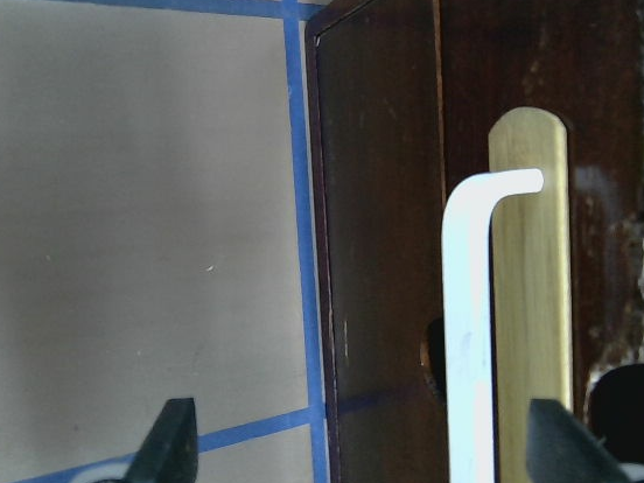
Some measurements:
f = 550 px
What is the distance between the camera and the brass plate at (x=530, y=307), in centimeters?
About 19.1 centimeters

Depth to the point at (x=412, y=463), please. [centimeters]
About 27.4 centimeters

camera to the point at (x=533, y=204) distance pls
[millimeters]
About 186 millimeters

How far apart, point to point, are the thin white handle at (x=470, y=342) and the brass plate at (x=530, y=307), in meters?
About 0.027 meters

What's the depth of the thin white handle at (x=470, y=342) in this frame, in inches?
About 7.2 inches

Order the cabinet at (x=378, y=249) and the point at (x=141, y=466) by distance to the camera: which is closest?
The point at (x=141, y=466)

